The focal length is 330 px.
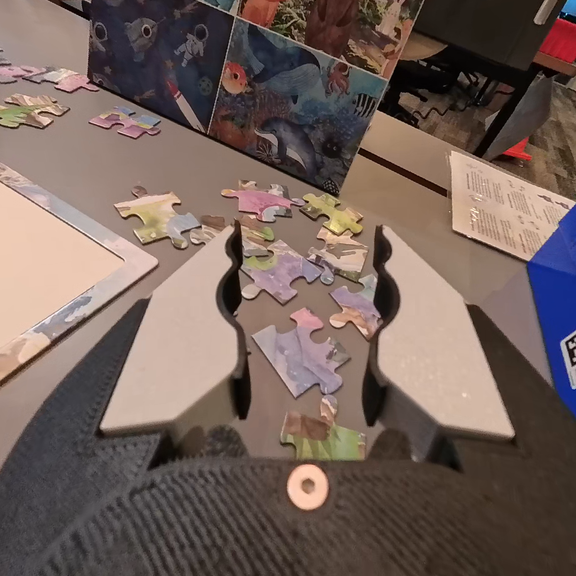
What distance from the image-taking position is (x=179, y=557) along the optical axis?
4.8 centimetres

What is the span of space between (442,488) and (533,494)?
1.6 centimetres

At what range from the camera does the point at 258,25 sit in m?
0.279

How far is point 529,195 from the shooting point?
0.437 meters

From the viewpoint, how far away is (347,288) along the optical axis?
0.253m

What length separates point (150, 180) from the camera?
28.1 centimetres

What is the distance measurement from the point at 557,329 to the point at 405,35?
26.5 cm

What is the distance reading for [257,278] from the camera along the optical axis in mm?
240

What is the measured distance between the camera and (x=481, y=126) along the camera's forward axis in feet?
9.240

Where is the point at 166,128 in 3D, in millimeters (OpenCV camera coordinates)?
(-122, -166, 337)

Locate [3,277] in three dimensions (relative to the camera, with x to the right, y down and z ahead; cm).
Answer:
(-15.9, -0.8, 20.2)

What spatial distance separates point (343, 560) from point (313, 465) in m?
0.012

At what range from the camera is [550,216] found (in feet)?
1.346

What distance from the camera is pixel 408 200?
1.164ft

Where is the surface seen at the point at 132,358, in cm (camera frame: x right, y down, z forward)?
(-3.4, 1.5, 7.9)
